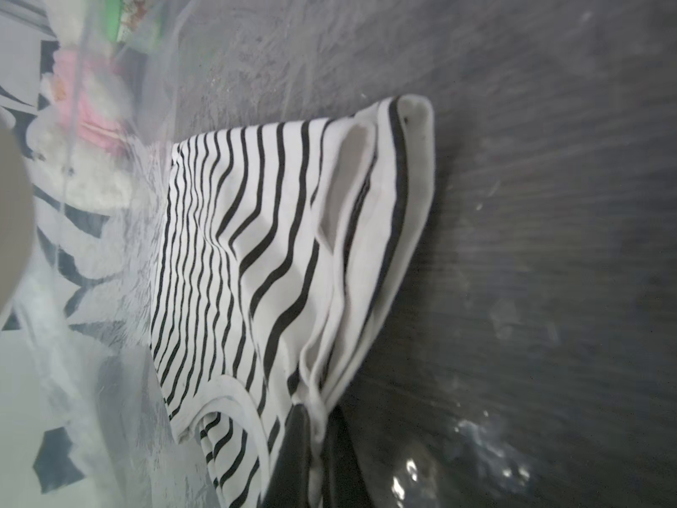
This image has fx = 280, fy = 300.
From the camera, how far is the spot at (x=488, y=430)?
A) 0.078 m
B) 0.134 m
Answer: A
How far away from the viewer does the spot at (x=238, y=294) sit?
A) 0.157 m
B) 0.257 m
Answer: A
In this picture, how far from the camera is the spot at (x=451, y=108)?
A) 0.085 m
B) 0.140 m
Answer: A
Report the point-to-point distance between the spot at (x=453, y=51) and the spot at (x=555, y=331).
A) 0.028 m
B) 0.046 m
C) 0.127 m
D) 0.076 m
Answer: D
